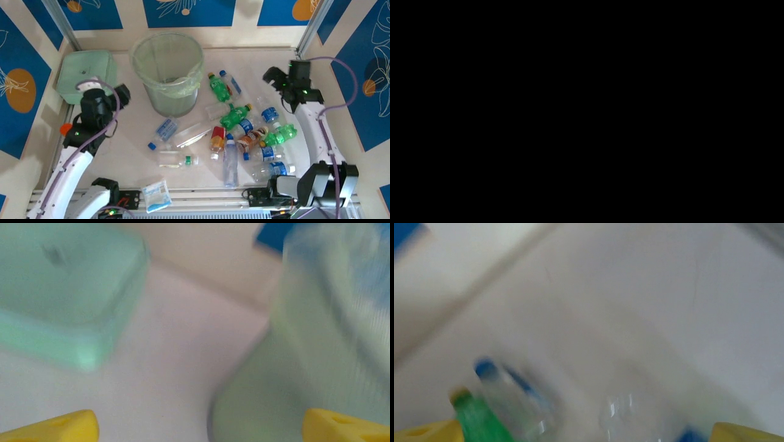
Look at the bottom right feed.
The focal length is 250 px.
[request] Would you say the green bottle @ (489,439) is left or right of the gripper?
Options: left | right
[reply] left
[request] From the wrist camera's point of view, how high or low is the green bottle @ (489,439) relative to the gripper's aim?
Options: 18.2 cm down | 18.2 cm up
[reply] 18.2 cm down
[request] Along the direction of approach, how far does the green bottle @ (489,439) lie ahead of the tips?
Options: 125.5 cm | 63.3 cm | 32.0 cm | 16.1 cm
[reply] 16.1 cm
